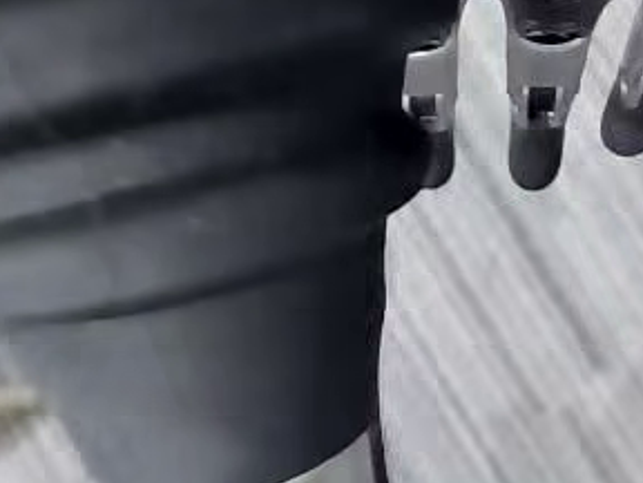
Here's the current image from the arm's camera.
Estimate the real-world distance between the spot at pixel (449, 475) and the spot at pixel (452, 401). About 7.2 centimeters apart.
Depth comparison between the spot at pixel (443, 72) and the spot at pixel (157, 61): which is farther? Farther: the spot at pixel (443, 72)
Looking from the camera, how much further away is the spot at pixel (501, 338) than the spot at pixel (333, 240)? 53.7 centimeters, approximately.
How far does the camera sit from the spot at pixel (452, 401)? The camera is 61.2 centimeters from the spot at pixel (452, 401).
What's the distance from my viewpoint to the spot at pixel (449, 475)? The depth is 61.3 centimeters.
